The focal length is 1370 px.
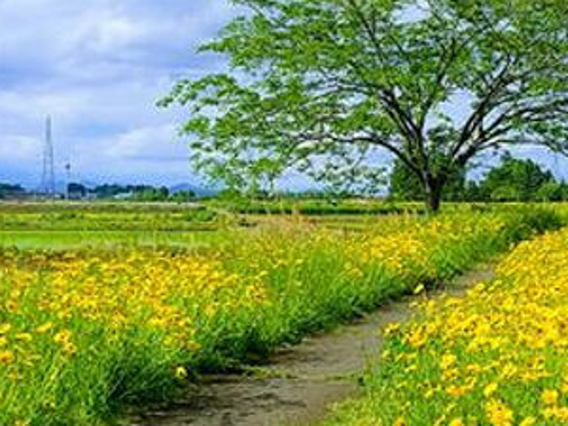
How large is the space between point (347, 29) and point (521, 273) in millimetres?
21387

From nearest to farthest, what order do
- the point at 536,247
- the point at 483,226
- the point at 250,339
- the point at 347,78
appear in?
the point at 250,339, the point at 536,247, the point at 483,226, the point at 347,78

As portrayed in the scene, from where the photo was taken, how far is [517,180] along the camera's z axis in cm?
3861

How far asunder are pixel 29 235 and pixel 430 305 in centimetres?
3539

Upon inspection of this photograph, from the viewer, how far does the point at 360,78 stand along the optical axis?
32489mm

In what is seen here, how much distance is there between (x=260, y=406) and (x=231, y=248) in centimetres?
726

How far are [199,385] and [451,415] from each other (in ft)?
13.6

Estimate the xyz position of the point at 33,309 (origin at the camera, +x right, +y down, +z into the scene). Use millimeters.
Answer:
(-1687, 655, 9372)

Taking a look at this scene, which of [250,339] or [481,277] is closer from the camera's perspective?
[250,339]

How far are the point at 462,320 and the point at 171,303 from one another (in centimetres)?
395

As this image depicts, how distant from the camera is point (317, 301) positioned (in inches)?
544

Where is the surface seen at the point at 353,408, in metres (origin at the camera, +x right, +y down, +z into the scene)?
(0.43, 1.23, 8.57)

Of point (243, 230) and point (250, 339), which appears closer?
point (250, 339)

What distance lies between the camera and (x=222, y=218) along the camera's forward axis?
755 inches

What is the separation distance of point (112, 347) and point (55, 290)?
1.15 metres

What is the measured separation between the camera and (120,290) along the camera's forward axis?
34.7 feet

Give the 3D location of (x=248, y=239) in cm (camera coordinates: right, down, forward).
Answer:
(-44, 34, 1736)

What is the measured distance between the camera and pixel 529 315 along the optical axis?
757 centimetres

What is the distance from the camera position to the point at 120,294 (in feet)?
34.4

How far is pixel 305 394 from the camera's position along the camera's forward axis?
955 cm

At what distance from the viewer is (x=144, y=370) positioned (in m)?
9.17

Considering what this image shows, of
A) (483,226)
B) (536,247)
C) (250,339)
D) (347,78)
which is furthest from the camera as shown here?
(347,78)

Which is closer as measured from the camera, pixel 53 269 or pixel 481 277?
pixel 53 269
